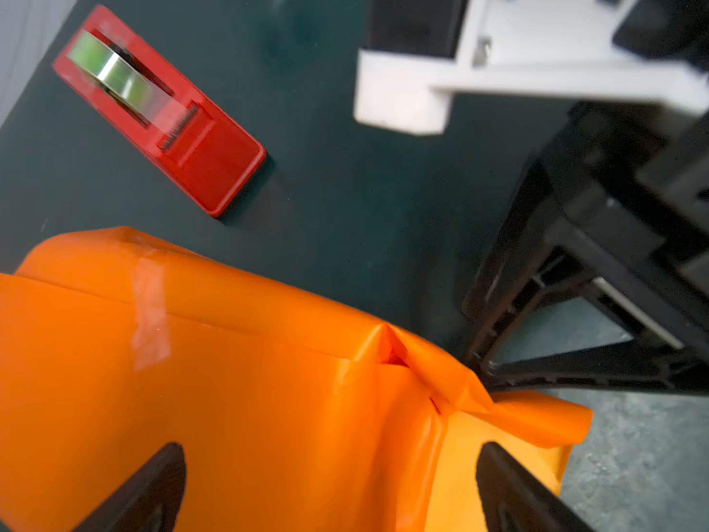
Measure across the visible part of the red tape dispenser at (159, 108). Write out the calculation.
Real span ≈ 4.9 cm
Edges: (130, 141), (186, 79)
Span in the image = √((186 - 130)² + (141 - 79)²) = 84 px
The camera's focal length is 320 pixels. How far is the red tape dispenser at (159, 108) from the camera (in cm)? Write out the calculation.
Distance = focal length · real span / span in the image = 320 · 4.9 / 84 = 18.7 cm
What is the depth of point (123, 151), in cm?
28.0
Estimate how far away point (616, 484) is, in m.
0.147
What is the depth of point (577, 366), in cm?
12.0
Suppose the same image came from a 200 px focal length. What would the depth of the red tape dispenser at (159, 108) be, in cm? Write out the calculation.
Distance = focal length · real span / span in the image = 200 · 4.9 / 84 = 11.7 cm
